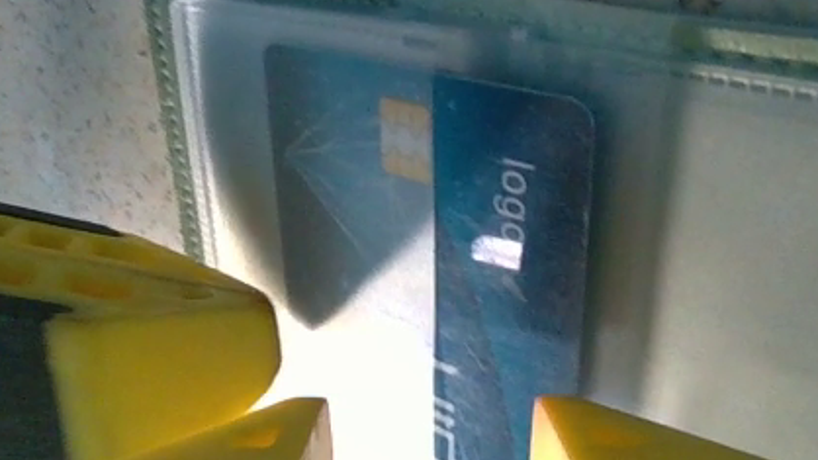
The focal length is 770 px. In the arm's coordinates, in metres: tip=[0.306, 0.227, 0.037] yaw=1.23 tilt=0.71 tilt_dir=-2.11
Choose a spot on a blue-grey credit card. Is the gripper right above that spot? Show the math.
Blue-grey credit card: pixel (388, 151)
Spot straight below the gripper: (529, 355)
Offset right in the picture ≈ -0.025 m
Offset up in the picture ≈ 0.025 m
Picture right, in the arm's axes = (cos(yaw), sin(yaw)) = (cos(1.23), sin(1.23)) = (0.334, 0.942)
Picture up, in the arm's axes = (-sin(yaw), cos(yaw)) = (-0.942, 0.334)
Move = offset right × picture right + offset up × picture up = -0.025 × (0.334, 0.942) + 0.025 × (-0.942, 0.334) = (-0.032, -0.015) m
Goal = tip + move = (0.306, 0.227) + (-0.032, -0.015) = (0.274, 0.212) m
Length of the move = √((-0.032)² + (-0.015)²) = 0.035 m
Lined up (within 0.02 m)? 0.035 ≥ 0.02, so no
